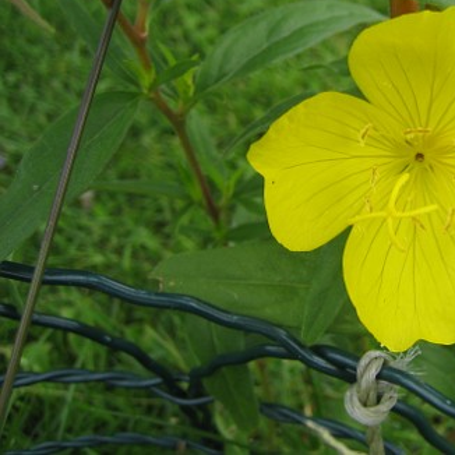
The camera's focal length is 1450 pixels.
What's the spatial distance between the rope knot at column 370, row 391 and the yellow petal at column 434, row 71? Roughly is fine.
=> about 6 cm
What distance is the rope knot at column 370, row 391 from the camera at? Roughly is fine.
=> about 25 cm
What depth would a depth sensor at the camera report for the yellow flower at column 423, row 177? Roughly is fine.
=> about 27 cm
Please determine whether point column 437, row 166 is closer to the camera than the pointed green leaf at column 278, row 38. Return a boolean.
=> true
Need the farther of the yellow petal at column 434, row 71 and point column 235, row 56 from the camera.
=> point column 235, row 56
Q: distance between the pointed green leaf at column 278, row 38 and the yellow flower at column 423, row 177? Roughly is fine.
=> about 7 cm
How much distance separates the camera from point column 445, row 224? Roughly is fine.
=> about 26 cm
